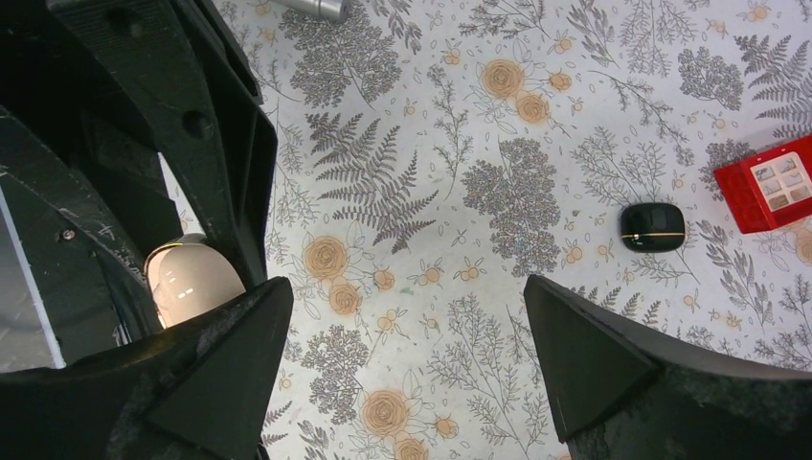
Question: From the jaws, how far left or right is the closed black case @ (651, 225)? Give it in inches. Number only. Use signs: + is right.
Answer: 8.2

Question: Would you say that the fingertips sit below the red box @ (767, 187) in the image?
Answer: yes

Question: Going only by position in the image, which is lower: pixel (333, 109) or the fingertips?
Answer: the fingertips

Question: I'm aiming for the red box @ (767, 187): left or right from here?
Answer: right

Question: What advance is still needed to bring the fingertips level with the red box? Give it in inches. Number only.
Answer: 7.7

